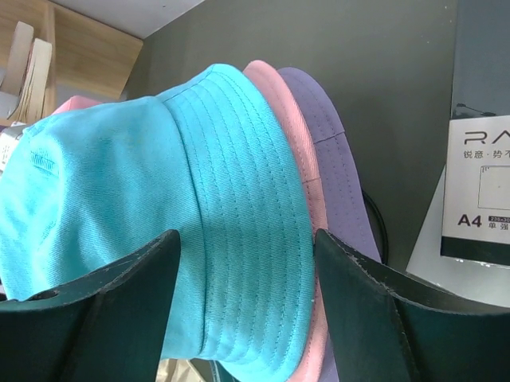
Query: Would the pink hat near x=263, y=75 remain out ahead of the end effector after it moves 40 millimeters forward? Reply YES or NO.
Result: YES
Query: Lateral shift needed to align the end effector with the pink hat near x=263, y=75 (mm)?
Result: 8 right
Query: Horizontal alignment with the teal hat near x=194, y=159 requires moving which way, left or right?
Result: left
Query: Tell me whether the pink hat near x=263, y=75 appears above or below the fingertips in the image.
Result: above
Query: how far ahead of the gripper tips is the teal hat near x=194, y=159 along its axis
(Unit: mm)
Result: 26
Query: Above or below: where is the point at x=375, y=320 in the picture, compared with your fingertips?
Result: below
